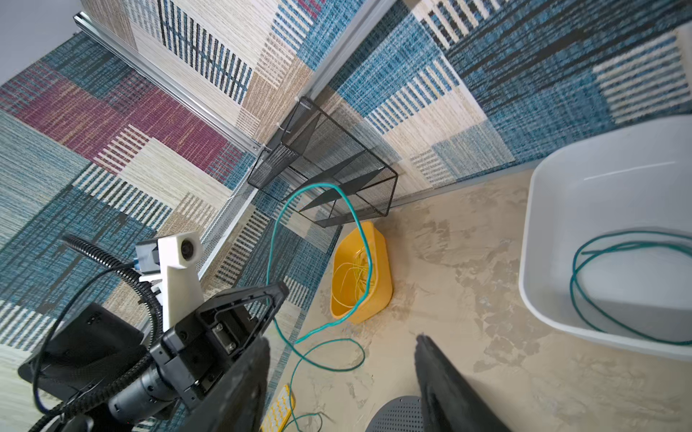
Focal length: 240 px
Should the operator aim the camera further right or left to frame the ribbed black hose near column 90, row 399 in the middle?
Left
If a portrait-mode effect kept the foreground crisp and blurred the background, which of the ribbed black hose near column 90, row 399 or the grey perforated spool near column 397, row 417 would end up sharper?
The ribbed black hose
Picture this frame reflected across its horizontal center line. On which side of the ribbed black hose near column 90, row 399, right or left, does the grey perforated spool near column 397, row 417 land?
Right
